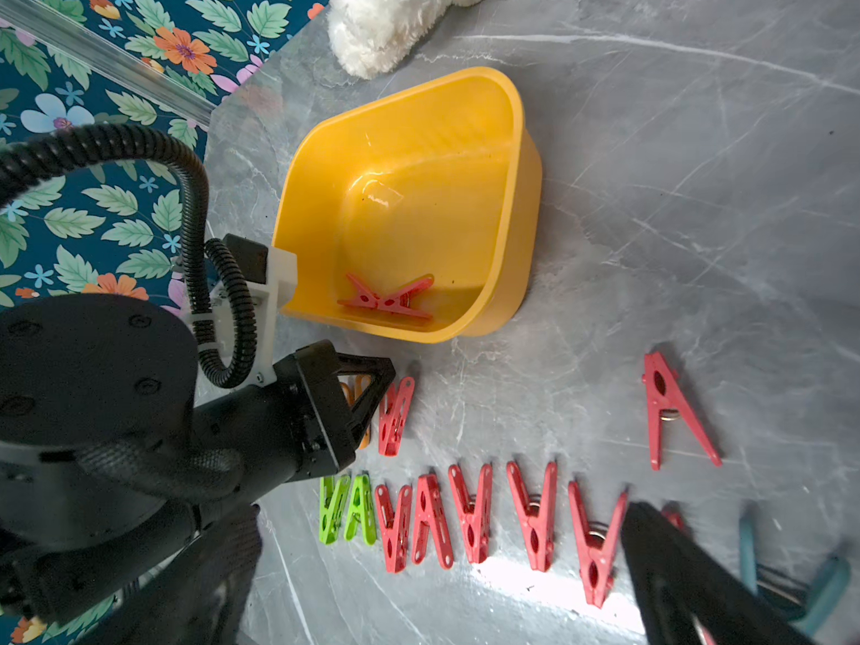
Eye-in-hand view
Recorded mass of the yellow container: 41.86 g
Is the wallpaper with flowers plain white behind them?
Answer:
No, the floral pattern has a dark teal background.
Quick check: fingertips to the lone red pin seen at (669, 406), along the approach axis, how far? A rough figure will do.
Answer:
3 in
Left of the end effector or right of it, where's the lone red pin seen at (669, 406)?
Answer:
Right
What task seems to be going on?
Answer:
Clothespins seem to be being sorted or put into a container by a robot.
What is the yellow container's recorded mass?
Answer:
41.86 g
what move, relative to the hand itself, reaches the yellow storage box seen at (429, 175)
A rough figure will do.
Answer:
Left by 0 in / up by 2 in / forward by 11 in
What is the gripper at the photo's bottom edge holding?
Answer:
Nothing clearly visible
